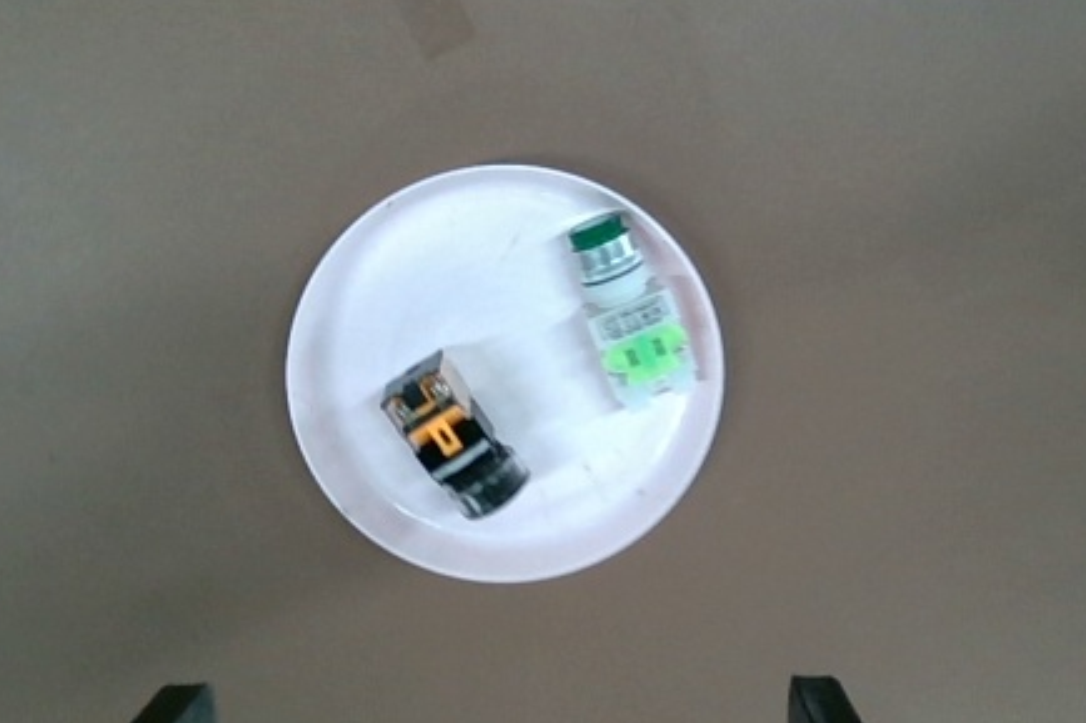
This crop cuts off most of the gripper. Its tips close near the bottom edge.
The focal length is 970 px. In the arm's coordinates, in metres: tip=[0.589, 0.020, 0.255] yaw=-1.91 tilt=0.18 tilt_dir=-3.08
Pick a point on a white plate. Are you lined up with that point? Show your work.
White plate: at (456, 263)
Where the gripper would land: (498, 325)
Gap right in the image ≈ -0.017 m
Gap up in the image ≈ 0.028 m
Image right, in the arm's axes = (cos(yaw), sin(yaw)) = (cos(-1.91), sin(-1.91)) = (-0.333, -0.943)
Image up, in the arm's axes = (-sin(yaw), cos(yaw)) = (0.943, -0.333)
Move = gap right × image right + gap up × image up = -0.017 × (-0.333, -0.943) + 0.028 × (0.943, -0.333) = (0.032, 0.007) m
Goal = tip + move = (0.589, 0.020) + (0.032, 0.007) = (0.621, 0.027) m
Length of the move = √(0.032² + 0.007²) = 0.033 m
Lined up (within 0.02 m)? 0.033 ≥ 0.02, so no
